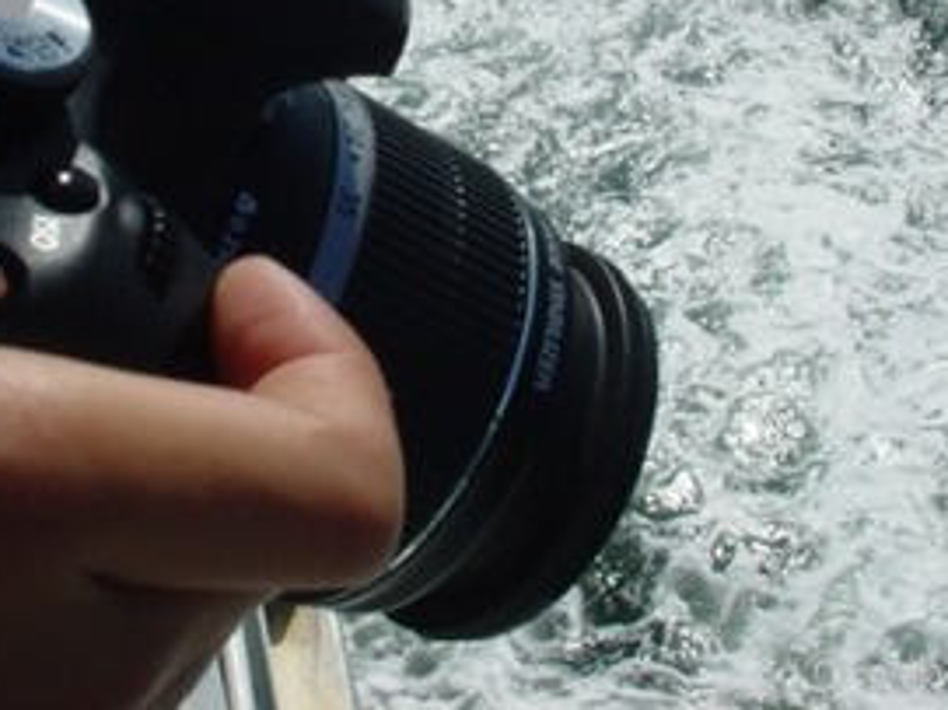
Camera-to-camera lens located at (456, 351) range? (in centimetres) 36.0cm
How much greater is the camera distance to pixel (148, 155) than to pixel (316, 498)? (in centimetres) 6.3cm
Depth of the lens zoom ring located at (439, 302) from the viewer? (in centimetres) 36.1cm
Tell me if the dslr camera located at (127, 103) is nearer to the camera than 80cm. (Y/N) Y
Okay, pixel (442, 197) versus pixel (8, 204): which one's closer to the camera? Pixel (8, 204)
